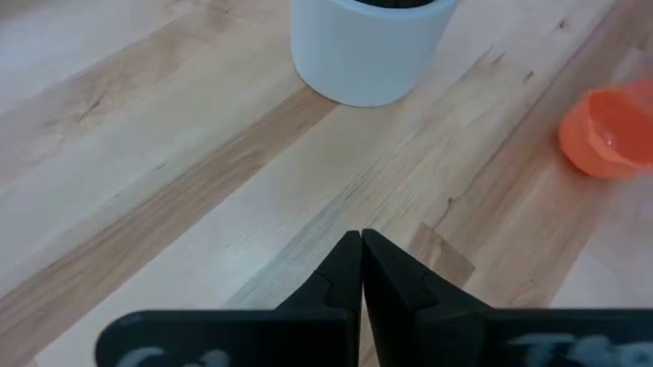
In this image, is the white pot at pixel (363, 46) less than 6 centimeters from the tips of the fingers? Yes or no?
no

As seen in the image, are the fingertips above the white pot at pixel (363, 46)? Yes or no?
no

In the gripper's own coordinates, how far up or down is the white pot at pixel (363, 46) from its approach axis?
6.6 centimeters up

